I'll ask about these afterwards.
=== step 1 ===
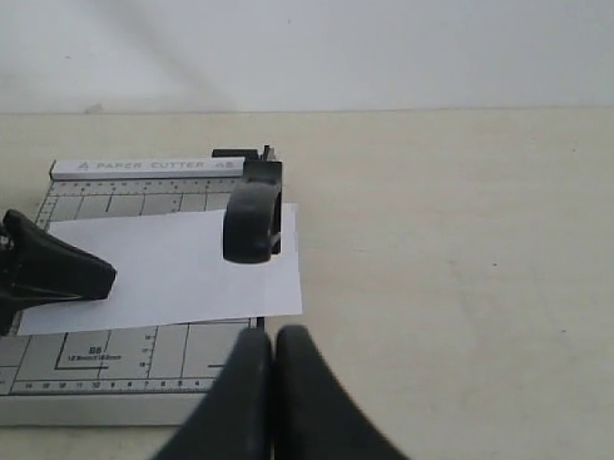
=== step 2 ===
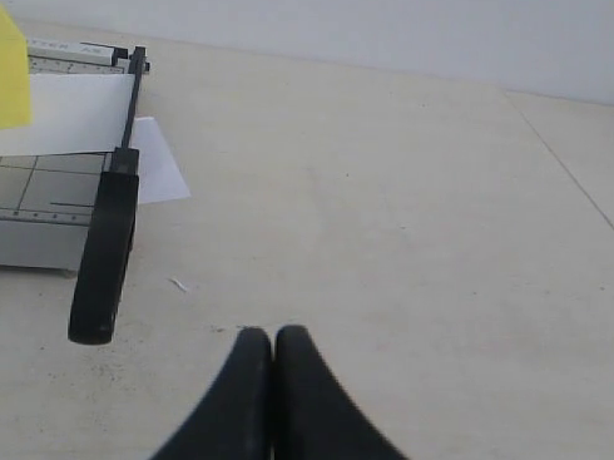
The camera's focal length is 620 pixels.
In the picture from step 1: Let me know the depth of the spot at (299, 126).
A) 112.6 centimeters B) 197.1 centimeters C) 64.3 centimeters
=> C
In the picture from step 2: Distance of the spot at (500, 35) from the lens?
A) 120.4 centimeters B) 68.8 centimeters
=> B
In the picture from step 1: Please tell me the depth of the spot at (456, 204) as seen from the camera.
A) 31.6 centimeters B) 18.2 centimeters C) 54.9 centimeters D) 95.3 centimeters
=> C
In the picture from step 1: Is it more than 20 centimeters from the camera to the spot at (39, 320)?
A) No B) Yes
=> B
